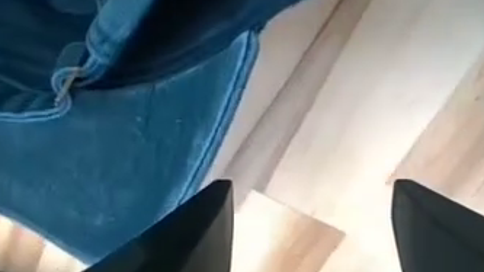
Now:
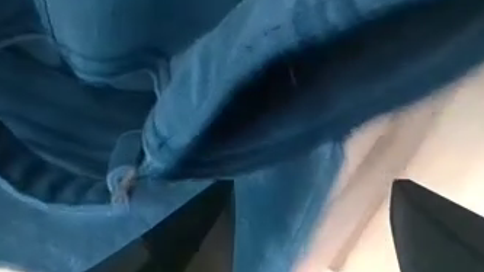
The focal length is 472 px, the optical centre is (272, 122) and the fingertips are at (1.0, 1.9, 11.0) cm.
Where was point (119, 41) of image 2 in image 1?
out of view
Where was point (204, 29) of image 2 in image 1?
out of view
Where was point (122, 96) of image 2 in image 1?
[62, 21]
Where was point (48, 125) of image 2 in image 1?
out of view
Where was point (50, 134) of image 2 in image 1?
out of view
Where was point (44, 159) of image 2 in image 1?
out of view
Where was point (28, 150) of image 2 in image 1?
out of view
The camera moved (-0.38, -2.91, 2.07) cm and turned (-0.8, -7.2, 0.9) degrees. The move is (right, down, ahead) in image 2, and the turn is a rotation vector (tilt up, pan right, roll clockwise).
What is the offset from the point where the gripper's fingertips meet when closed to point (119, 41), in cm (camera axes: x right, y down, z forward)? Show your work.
Match in image 1: out of view, so can't triangulate
Depth by eye ≈ 12.3 cm
Right of the camera = (x - centre x) * depth / focal length = (119 - 272) * 12.3 / 472 = -4.0 cm
Down from the camera = (y - centre y) * depth / focal length = (41 - 122) * 12.3 / 472 = -2.1 cm
Offset = (right, down, depth) - fingertips = (-4.0, -2.1, 12.3) - (1.0, 1.9, 11.0) = (-5.0, -4.0, 1.3) cm
If I closed now, would that point be between the fingertips? no
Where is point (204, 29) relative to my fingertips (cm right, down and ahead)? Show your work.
Match in image 1: out of view, so can't triangulate
Depth by eye ≈ 12.7 cm
Right of the camera = (x - centre x) * depth / focal length = (204 - 272) * 12.7 / 472 = -1.8 cm
Down from the camera = (y - centre y) * depth / focal length = (29 - 122) * 12.7 / 472 = -2.5 cm
Offset = (right, down, depth) - fingertips = (-1.8, -2.5, 12.7) - (1.0, 1.9, 11.0) = (-2.8, -4.4, 1.7) cm
If I closed now, would that point be between the fingertips? no
